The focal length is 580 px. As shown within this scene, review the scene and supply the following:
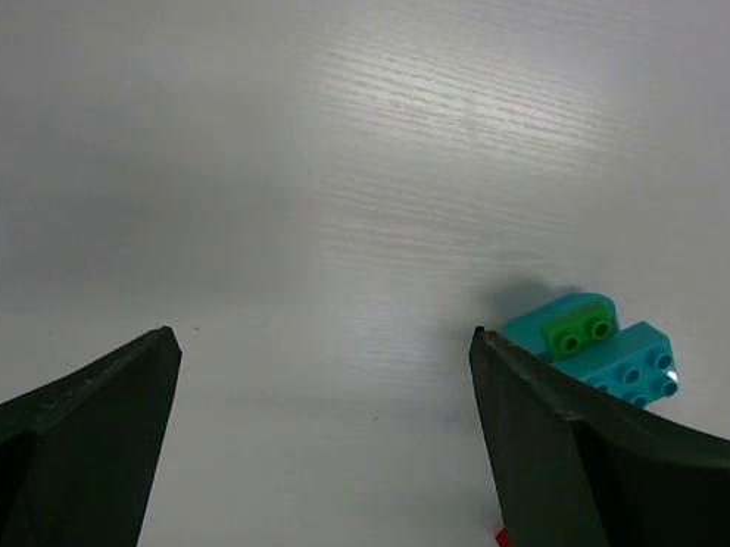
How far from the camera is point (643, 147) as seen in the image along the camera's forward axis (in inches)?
11.87

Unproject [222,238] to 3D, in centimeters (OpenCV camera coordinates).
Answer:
(-6.8, -1.7, 27.5)

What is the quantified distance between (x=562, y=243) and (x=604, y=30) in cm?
10.7

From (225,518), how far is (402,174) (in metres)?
0.220

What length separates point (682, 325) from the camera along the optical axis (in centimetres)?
34.6

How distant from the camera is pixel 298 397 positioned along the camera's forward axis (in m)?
0.313

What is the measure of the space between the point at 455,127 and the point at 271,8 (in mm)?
100

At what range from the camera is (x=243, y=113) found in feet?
0.845

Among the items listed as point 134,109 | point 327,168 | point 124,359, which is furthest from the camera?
point 327,168

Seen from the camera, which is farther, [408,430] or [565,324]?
[408,430]

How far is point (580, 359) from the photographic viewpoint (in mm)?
273

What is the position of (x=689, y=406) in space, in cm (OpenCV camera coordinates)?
(20.6, 8.5, 37.0)

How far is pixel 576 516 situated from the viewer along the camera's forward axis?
85mm

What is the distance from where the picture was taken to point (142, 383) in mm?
124

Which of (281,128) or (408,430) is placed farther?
(408,430)

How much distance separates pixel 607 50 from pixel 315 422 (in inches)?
9.57

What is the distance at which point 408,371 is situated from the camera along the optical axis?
1.052 feet

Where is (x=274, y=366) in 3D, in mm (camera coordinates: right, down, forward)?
(-48, 49, 304)

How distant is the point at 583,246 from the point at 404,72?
0.136 metres

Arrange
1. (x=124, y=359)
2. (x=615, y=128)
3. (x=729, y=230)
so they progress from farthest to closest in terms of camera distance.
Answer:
(x=729, y=230), (x=615, y=128), (x=124, y=359)

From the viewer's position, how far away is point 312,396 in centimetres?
31.4

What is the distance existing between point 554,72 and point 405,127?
77 millimetres

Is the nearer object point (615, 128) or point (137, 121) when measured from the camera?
point (137, 121)
